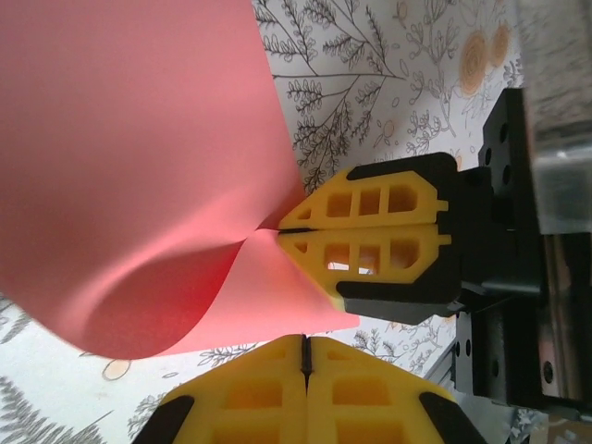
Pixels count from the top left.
point (364, 247) ↔ point (18, 74) distance (centimeters) ... 10.7
point (351, 333) camera range (centimeters) ... 21.7
range to point (123, 26) (centimeters) ... 9.4
point (496, 318) range from camera (centimeters) ... 12.2
